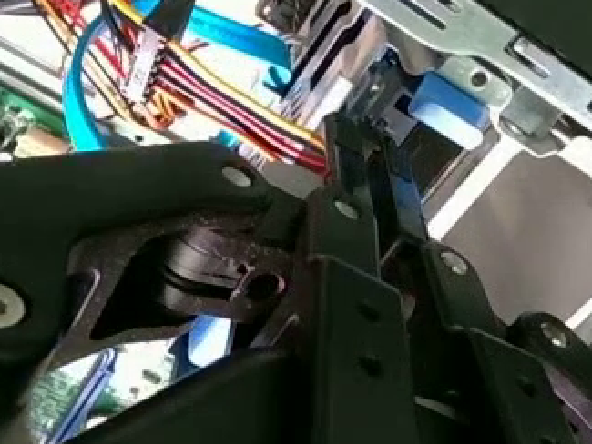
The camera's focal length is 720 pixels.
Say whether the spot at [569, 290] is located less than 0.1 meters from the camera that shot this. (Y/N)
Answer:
N.
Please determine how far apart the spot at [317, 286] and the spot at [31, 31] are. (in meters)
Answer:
0.253 meters.
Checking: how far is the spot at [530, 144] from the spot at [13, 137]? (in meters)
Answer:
0.233 meters.
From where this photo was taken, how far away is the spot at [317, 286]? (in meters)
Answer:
0.095 meters.
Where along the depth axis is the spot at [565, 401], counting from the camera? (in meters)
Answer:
0.110 meters.
